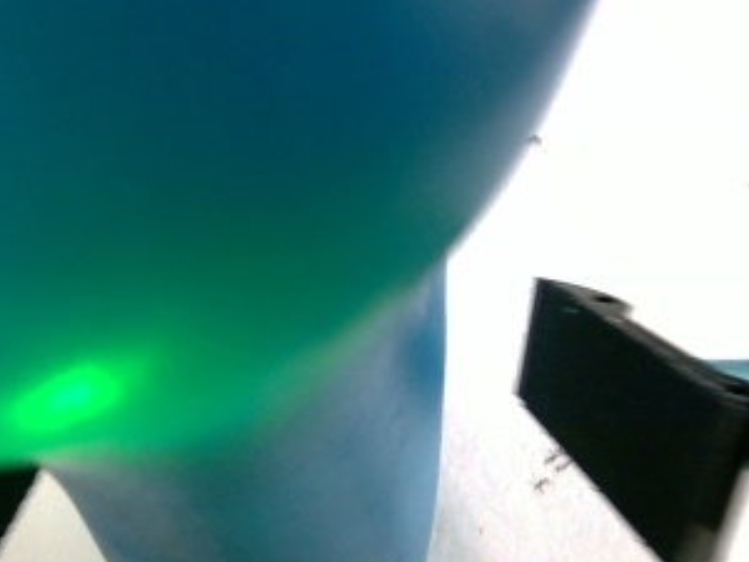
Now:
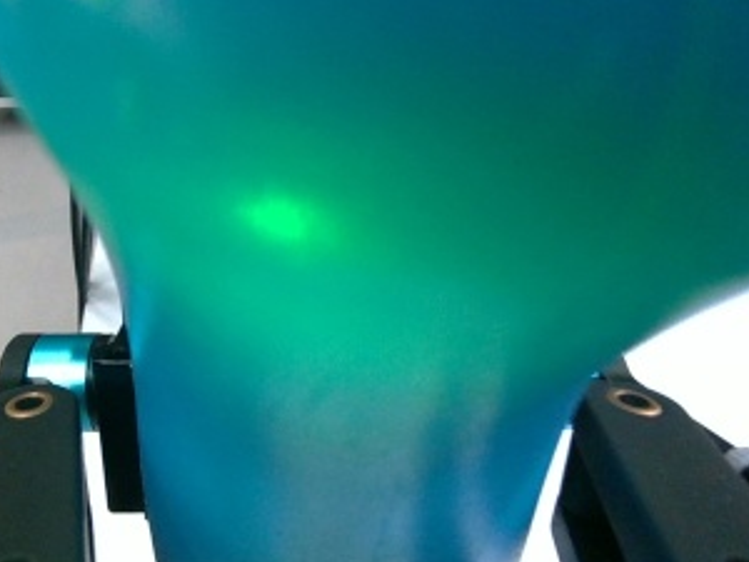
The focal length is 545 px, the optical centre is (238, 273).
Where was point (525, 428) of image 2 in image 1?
on the gripper
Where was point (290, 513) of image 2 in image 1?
out of view
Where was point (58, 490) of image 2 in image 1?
on the gripper
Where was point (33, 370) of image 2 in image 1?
out of view
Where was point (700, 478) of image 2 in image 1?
on the gripper
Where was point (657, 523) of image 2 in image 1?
on the gripper
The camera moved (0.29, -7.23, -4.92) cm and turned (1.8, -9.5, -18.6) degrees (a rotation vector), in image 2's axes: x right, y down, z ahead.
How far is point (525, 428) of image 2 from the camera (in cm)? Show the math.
In image 1: it moves with the camera, so can't triangulate
Estimated depth: about 6.0 cm
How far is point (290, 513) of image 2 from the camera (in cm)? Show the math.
In image 1: out of view, so can't triangulate
Estimated depth: about 6.4 cm
